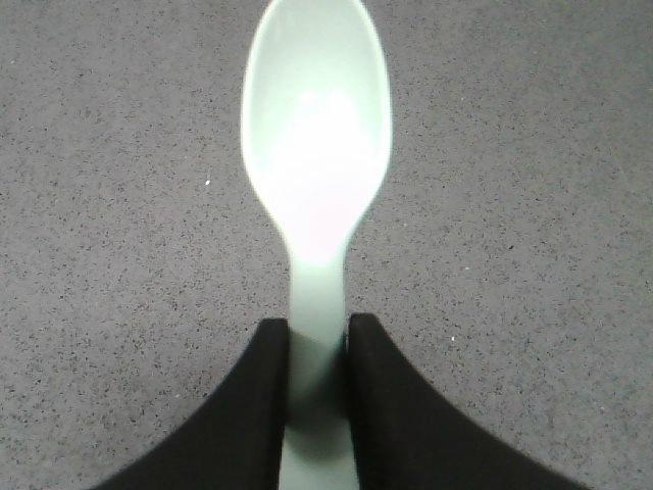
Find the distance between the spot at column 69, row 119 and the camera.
51.9 cm

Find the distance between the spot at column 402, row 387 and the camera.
8.6 cm

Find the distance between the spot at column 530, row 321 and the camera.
46.1 cm

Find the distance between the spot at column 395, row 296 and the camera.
46.2 cm

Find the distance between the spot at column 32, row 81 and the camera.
53.8 cm

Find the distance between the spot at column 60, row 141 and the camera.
50.7 cm

